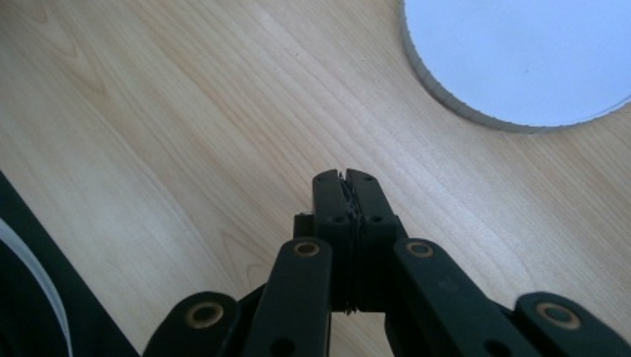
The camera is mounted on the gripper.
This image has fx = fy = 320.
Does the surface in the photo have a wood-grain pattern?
Yes, the surface has a light wood-grain pattern.
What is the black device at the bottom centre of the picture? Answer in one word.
Gripper
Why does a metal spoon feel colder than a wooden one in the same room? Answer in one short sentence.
Metal conducts heat away from your hand faster than wood does.
Depth of the point at pixel (514,60) from the viewer? I need it in inches. Just the number.
8.1
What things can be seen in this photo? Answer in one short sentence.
There is a black gripper, a pale round disc, a light wooden surface, and something dark with a pale curved strip at the lower left.
